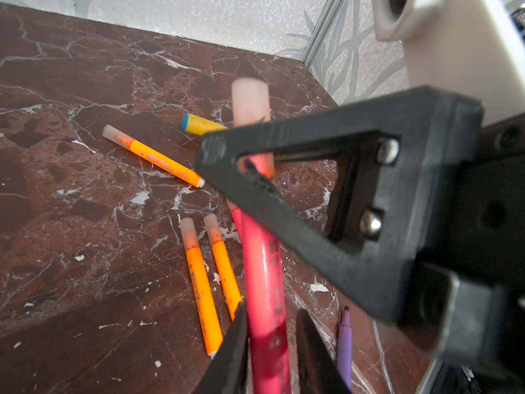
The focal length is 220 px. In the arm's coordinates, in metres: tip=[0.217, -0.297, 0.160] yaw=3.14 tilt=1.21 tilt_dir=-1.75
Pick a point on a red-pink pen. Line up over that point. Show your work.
Red-pink pen: pixel (262, 273)
Going straight down, the gripper lands at: (271, 324)
Gap right in the picture ~ -0.013 m
Gap up in the picture ~ 0.010 m
Picture right, in the arm's axes = (cos(yaw), sin(yaw)) = (cos(3.14), sin(3.14)) = (-1.000, 0.002)
Picture up, in the arm's axes = (-sin(yaw), cos(yaw)) = (-0.002, -1.000)
Move = gap right * picture right + gap up * picture up = -0.013 * (-1.000, 0.002) + 0.010 * (-0.002, -1.000) = (0.013, -0.010) m
Goal = tip + move = (0.217, -0.297) + (0.013, -0.010) = (0.230, -0.307) m
Distance to move = sqrt(0.013**2 + (-0.010)**2) = 0.016 m
Already lined up (within 0.02 m)? 0.016 < 0.02, so yes
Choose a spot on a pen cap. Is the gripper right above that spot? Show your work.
Pen cap: pixel (250, 102)
Going straight down, the gripper lands at: (271, 324)
Gap right in the picture ~ -0.031 m
Gap up in the picture ~ 0.064 m
Picture right, in the arm's axes = (cos(yaw), sin(yaw)) = (cos(3.14), sin(3.14)) = (-1.000, 0.002)
Picture up, in the arm's axes = (-sin(yaw), cos(yaw)) = (-0.002, -1.000)
Move = gap right * picture right + gap up * picture up = -0.031 * (-1.000, 0.002) + 0.064 * (-0.002, -1.000) = (0.031, -0.064) m
Goal = tip + move = (0.217, -0.297) + (0.031, -0.064) = (0.248, -0.361) m
Distance to move = sqrt(0.031**2 + (-0.064)**2) = 0.071 m
Lined up (within 0.02 m)? 0.071 >= 0.02, so no
